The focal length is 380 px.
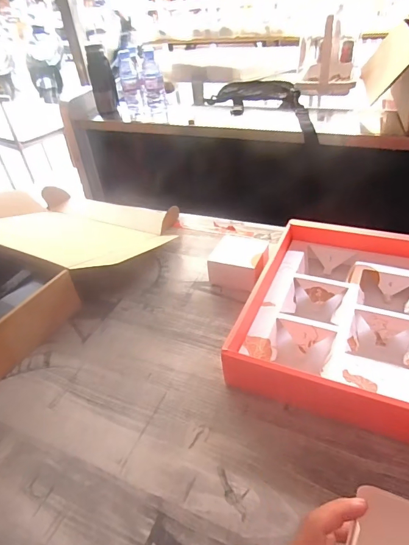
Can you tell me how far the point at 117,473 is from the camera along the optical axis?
17.53 inches

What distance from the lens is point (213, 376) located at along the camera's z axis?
21.16 inches

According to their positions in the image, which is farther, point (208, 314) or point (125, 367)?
point (208, 314)

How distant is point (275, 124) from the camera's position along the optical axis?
111.5 centimetres

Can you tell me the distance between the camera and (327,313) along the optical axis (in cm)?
59.5

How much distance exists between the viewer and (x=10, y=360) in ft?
1.902

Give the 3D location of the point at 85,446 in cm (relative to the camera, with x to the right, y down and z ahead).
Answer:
(-14.8, 21.7, 47.5)

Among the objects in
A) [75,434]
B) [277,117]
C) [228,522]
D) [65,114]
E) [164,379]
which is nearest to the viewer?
[228,522]

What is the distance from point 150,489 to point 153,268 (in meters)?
0.410

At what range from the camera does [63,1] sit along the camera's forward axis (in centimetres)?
231.2

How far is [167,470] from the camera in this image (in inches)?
17.45

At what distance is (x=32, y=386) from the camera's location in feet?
1.801

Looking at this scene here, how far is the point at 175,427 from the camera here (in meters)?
0.484

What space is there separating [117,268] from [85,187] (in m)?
0.921

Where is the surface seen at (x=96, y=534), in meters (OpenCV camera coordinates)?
(-0.114, 0.276, 0.402)

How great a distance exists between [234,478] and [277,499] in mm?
49

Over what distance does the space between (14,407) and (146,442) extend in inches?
7.78

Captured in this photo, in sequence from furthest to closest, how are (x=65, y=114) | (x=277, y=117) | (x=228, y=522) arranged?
(x=65, y=114) → (x=277, y=117) → (x=228, y=522)

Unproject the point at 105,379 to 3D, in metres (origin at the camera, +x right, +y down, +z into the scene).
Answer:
(-0.144, 0.156, 0.557)

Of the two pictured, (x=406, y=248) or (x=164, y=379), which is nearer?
(x=164, y=379)

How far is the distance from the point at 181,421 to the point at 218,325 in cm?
17.3

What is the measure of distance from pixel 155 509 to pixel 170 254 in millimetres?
480

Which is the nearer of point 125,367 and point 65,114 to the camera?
point 125,367
